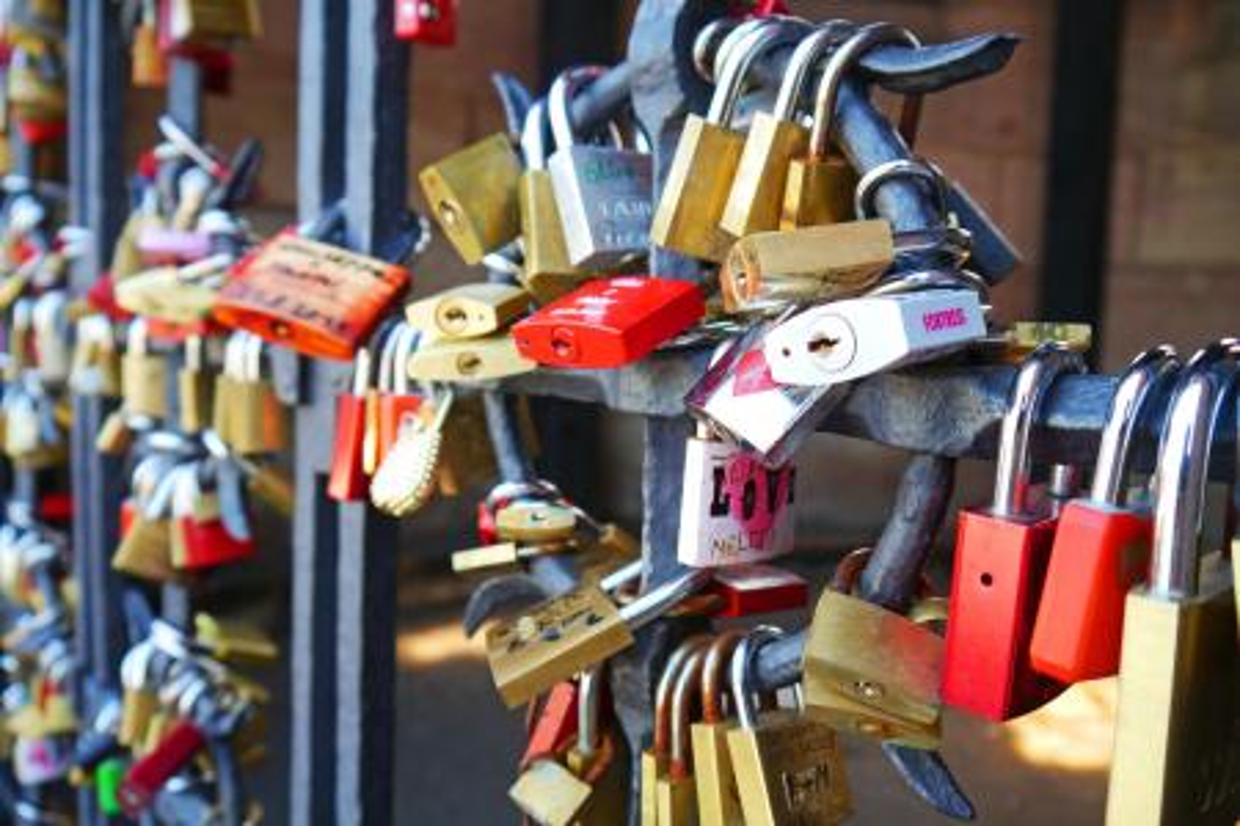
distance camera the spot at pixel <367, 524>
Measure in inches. 23.4
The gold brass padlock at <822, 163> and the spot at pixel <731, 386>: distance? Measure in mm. 55
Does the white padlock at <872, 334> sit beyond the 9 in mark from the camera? Yes.
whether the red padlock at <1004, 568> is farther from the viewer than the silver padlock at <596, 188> No.
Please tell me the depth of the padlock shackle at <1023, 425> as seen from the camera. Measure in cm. 37.3
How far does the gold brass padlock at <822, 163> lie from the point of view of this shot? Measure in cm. 42.1
